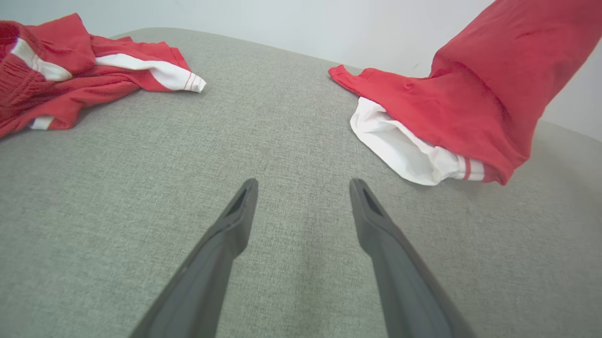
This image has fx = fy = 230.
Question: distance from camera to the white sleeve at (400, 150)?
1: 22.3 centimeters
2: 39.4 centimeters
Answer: 1

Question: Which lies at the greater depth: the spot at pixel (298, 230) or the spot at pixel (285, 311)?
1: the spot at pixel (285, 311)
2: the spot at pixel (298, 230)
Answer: 2

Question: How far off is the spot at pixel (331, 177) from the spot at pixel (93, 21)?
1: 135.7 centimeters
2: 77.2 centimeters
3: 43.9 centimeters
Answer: 2

